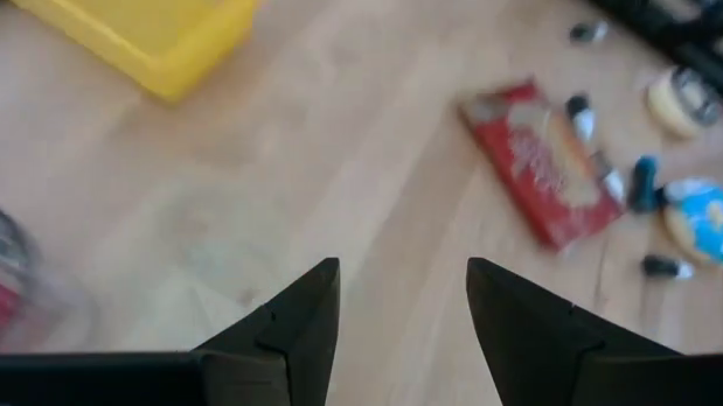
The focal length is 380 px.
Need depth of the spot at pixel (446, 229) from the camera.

29.2 cm

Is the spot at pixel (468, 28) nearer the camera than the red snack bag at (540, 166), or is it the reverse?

The red snack bag at (540, 166)

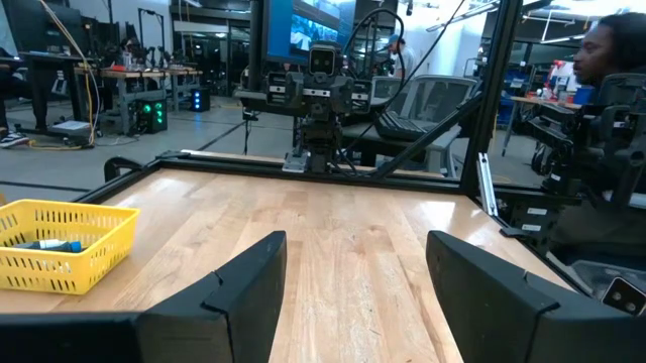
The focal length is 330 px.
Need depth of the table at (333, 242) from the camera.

50.2 cm

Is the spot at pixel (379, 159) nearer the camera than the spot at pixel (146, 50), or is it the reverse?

The spot at pixel (379, 159)

